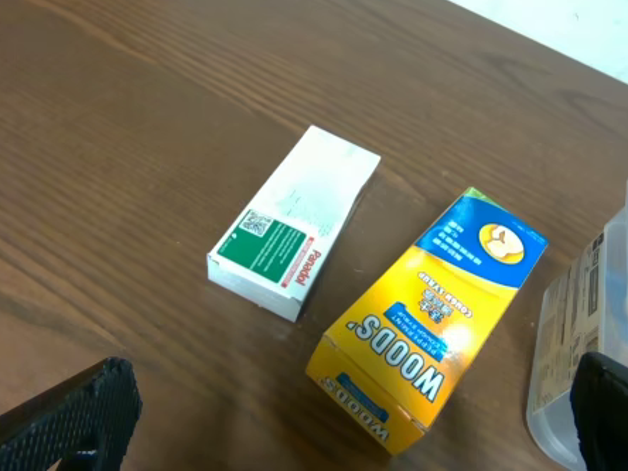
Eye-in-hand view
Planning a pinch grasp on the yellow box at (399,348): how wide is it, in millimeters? 53 mm
